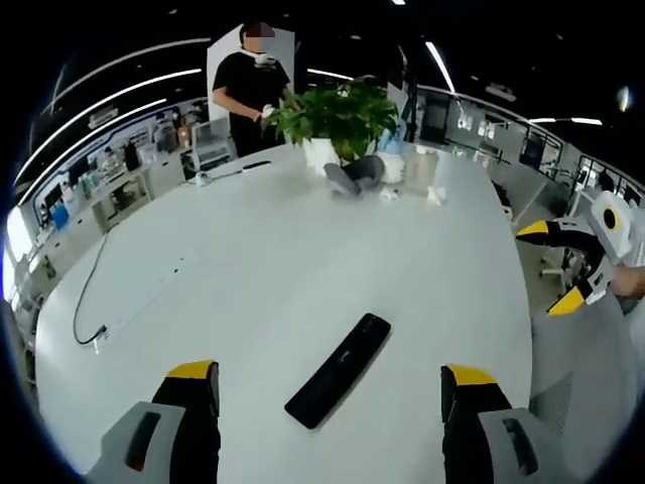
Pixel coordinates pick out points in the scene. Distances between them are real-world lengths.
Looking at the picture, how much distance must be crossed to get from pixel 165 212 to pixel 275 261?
0.490m

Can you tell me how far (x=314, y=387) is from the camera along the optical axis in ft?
0.604

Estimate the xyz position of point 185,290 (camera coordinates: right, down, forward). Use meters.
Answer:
(-0.243, 0.048, 0.283)

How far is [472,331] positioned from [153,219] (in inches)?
32.18

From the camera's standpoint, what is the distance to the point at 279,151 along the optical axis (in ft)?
3.056

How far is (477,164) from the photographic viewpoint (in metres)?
1.015

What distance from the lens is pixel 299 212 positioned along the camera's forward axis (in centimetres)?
45.8

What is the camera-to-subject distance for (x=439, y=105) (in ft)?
13.211

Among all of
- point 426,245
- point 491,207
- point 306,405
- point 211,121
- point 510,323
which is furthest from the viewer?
point 211,121

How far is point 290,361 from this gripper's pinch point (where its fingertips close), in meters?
0.121

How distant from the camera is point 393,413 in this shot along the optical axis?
171 millimetres

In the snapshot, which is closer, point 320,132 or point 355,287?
point 355,287

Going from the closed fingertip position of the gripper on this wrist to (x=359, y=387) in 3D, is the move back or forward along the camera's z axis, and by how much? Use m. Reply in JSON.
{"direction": "forward", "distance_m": 0.071}

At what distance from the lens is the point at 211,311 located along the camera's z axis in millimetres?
260

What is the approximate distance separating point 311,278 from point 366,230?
0.159 meters

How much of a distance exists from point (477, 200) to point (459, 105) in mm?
5689

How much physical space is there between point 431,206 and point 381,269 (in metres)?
0.297

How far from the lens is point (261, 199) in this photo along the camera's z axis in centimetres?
51.4

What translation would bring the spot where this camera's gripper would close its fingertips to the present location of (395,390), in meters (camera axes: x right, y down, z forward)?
(0.066, 0.086, 0.066)

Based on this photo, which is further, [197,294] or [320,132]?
[320,132]

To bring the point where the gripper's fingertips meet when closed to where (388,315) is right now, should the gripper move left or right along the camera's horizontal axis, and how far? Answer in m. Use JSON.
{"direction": "right", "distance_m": 0.071}

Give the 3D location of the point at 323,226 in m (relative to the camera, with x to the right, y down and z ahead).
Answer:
(-0.025, -0.069, 0.415)

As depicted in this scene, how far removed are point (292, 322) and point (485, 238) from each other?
1.459ft

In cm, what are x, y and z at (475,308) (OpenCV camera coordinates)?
(21.0, 7.0, 26.7)

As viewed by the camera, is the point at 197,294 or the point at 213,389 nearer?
the point at 213,389

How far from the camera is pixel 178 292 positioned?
0.279 metres

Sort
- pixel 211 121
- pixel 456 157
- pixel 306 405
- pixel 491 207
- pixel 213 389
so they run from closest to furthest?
pixel 213 389
pixel 306 405
pixel 491 207
pixel 456 157
pixel 211 121
